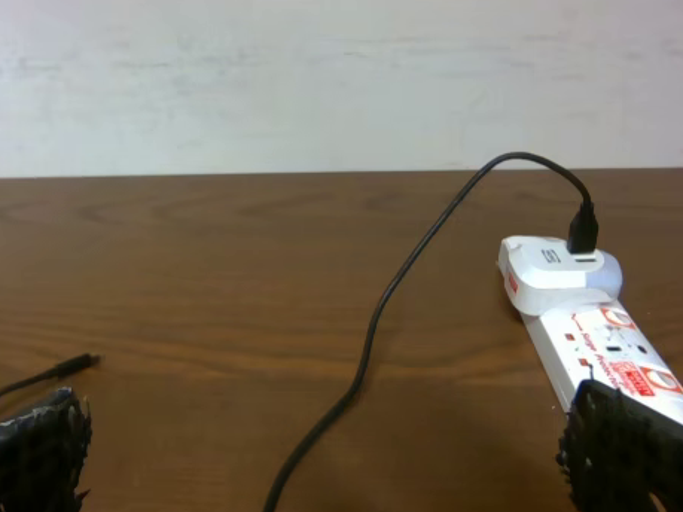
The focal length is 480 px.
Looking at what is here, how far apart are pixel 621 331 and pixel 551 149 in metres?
0.344

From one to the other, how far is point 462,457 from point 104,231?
422 mm

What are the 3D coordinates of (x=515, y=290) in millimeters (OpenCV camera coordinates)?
(119, 24, 339)

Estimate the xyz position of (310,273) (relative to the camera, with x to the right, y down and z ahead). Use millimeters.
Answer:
(-28, 15, 426)

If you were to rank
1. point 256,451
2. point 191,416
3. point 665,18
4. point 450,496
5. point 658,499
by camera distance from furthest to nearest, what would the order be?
1. point 665,18
2. point 191,416
3. point 256,451
4. point 450,496
5. point 658,499

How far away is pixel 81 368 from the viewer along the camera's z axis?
0.334m

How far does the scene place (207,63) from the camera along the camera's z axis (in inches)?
21.83

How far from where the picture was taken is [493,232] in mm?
475

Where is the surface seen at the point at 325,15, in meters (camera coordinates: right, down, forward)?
(-0.019, -0.265, 0.528)

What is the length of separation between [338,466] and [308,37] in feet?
1.490

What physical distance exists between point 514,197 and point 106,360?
1.413 ft

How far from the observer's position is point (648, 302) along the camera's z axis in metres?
0.379

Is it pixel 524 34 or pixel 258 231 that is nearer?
pixel 258 231

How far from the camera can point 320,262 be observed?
0.439m

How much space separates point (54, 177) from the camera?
636mm

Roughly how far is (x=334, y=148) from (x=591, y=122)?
30.5cm

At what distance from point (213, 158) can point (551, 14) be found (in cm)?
42.2

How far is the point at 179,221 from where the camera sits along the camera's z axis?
0.520 meters

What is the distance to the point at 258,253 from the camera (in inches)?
18.02

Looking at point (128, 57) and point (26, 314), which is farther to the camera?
point (128, 57)

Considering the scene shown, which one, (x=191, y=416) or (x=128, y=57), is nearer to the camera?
(x=191, y=416)

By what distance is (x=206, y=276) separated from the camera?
1.406 feet

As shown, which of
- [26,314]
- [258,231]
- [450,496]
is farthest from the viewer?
[258,231]
